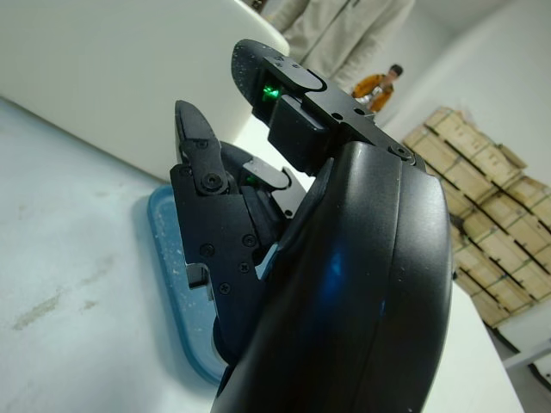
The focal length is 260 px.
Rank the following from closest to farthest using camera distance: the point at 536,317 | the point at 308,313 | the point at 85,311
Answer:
1. the point at 308,313
2. the point at 85,311
3. the point at 536,317

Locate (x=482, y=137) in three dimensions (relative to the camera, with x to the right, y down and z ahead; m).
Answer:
(2.372, -0.713, 2.805)

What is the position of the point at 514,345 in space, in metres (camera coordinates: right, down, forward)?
(2.799, 1.619, 2.810)

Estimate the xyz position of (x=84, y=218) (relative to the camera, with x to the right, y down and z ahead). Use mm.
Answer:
(-137, 12, 194)

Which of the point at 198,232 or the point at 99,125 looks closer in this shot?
the point at 198,232

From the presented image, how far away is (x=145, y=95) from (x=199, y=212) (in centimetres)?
18.9

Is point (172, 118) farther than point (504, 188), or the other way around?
point (504, 188)

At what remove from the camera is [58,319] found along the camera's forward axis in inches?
5.71

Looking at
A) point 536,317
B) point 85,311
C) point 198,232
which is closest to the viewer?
point 198,232

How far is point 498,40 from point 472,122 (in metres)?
0.929

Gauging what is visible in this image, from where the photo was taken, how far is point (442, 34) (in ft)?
10.286

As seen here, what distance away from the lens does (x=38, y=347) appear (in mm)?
132

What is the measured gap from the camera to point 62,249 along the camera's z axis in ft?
0.560

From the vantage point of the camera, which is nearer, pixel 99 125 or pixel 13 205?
pixel 13 205

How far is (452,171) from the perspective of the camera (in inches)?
118.97

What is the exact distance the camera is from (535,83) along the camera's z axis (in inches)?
105.46

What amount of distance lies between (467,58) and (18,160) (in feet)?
13.409

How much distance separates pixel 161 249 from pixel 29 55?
187 millimetres

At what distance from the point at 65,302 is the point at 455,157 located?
369.3 cm

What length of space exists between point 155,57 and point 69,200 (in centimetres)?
13.1

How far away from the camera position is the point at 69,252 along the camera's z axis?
0.565ft

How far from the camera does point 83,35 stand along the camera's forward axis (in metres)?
0.195

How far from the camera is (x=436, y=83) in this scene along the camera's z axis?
10.255 ft
